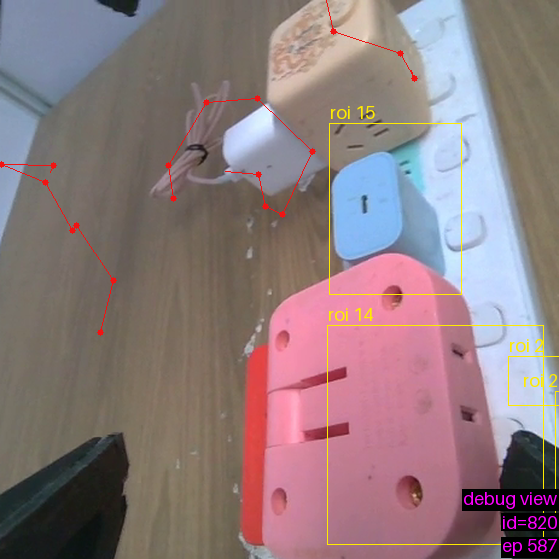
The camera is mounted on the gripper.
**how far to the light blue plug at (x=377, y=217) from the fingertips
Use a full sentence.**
From the fingertips, the distance to the light blue plug at (x=377, y=217) comes to 3.9 inches.

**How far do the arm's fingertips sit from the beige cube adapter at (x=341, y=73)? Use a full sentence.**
The Euclidean distance from the gripper fingertips to the beige cube adapter at (x=341, y=73) is 6.3 inches.

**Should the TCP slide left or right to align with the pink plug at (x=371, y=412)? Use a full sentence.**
The pink plug at (x=371, y=412) lies to the gripper's right.

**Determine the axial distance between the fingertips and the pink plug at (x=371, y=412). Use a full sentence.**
The axial distance from the jaws to the pink plug at (x=371, y=412) is 0.3 inches.

